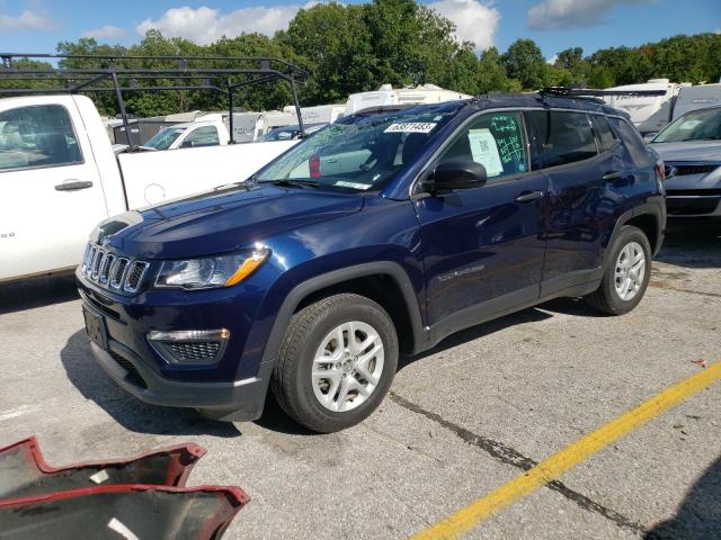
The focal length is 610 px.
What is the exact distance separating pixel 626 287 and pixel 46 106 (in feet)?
17.5

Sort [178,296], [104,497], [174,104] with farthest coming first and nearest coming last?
[174,104] → [178,296] → [104,497]

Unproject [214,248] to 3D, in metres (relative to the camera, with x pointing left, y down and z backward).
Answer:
(0.69, -0.10, -2.91)

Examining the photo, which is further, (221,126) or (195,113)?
(195,113)

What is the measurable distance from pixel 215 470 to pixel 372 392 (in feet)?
3.03

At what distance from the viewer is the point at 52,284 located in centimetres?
702

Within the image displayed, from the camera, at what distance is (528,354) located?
437 centimetres

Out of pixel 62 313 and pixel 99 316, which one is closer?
pixel 99 316

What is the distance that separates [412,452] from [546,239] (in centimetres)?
186

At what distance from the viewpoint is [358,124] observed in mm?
4445

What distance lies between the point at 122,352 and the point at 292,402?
916 mm

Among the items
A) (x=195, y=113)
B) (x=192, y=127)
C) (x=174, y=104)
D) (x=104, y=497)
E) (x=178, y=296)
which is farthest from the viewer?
(x=174, y=104)

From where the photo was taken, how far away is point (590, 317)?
5133 mm

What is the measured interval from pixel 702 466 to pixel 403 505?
1464 mm

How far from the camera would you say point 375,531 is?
255cm

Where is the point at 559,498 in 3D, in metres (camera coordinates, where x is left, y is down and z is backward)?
(-0.88, 1.02, -2.72)

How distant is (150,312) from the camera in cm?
291

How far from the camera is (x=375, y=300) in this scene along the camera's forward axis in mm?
3537

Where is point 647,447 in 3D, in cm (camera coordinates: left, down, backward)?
(-146, 90, -311)

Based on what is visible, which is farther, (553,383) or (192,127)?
(192,127)

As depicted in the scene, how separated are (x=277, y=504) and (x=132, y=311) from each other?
115cm

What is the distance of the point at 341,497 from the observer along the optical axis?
278cm

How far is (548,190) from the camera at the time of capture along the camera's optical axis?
165 inches
